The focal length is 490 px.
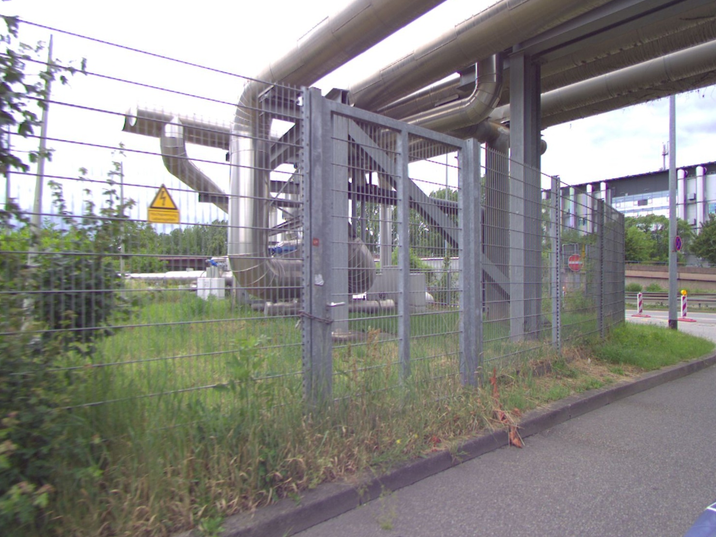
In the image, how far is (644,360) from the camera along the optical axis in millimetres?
7560

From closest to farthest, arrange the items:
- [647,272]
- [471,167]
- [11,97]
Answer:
[11,97]
[471,167]
[647,272]

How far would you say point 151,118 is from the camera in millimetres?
2869

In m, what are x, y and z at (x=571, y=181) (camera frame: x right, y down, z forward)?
(3.16, -1.25, 7.38)

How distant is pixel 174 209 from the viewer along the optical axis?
9.63 feet

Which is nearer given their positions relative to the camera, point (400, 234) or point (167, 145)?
point (167, 145)

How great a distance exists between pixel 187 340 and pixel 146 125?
18.7 feet

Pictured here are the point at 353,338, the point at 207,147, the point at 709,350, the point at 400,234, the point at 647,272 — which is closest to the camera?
the point at 207,147

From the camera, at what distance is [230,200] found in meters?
3.10

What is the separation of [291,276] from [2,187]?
8.74 meters

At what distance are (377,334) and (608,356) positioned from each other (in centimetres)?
358

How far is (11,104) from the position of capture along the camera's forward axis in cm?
247

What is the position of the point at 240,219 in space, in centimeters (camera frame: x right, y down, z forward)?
(-80, -32, 324)

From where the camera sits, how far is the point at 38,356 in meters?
6.89

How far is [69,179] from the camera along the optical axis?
2.58 metres

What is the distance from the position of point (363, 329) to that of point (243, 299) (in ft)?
14.3

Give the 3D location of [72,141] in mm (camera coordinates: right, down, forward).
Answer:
(-1572, -674, 2593)

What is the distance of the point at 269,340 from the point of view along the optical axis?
807 cm

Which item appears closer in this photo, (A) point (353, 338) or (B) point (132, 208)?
(B) point (132, 208)

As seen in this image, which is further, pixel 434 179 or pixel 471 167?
pixel 471 167

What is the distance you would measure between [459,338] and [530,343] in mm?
1316

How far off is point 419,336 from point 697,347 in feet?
17.4

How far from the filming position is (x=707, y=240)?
5859 cm
